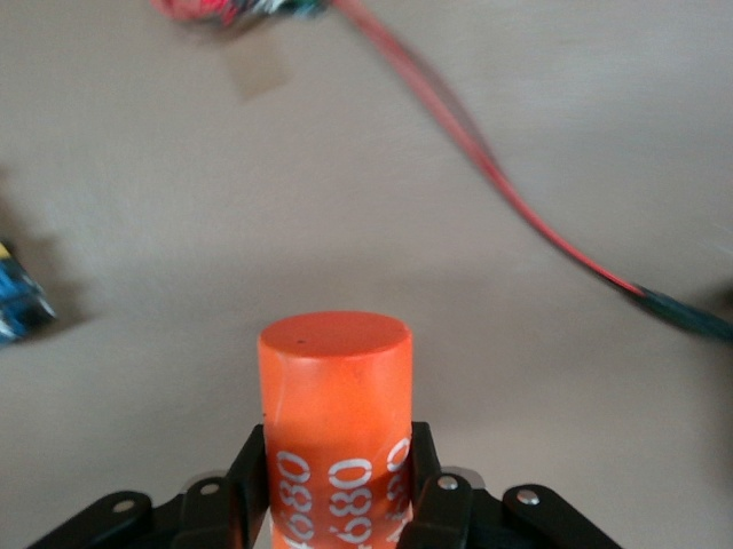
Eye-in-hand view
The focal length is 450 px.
Query: How far away from the viewer does the point at x=560, y=129 sit (cm)?
Result: 19.3 cm
Query: Of the point at x=286, y=126 and the orange cylinder near x=336, y=376, is the latter farther from the camera?
Result: No
Query: So is the point at x=356, y=255 further from the camera than 14 cm, would you say?
Result: Yes
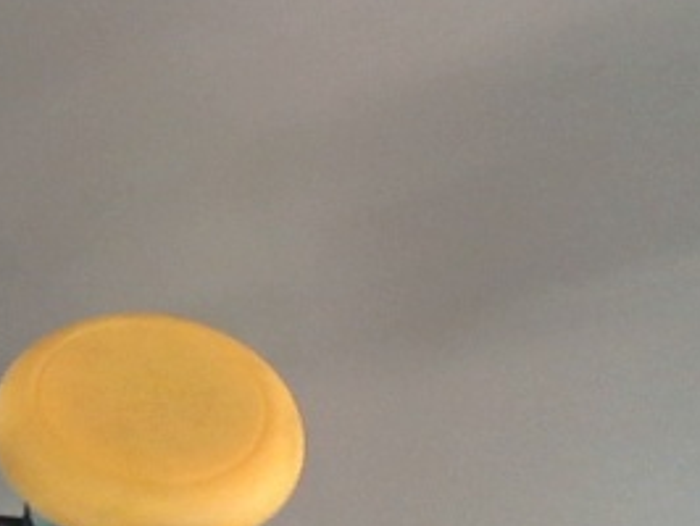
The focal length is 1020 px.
Query: How far away from the viewer does the yellow-capped button near x=146, y=443 sit (cm)?
Result: 12.0 cm
Query: So is the point at x=519, y=395 further from the camera than 10 cm, would you say?
Result: Yes
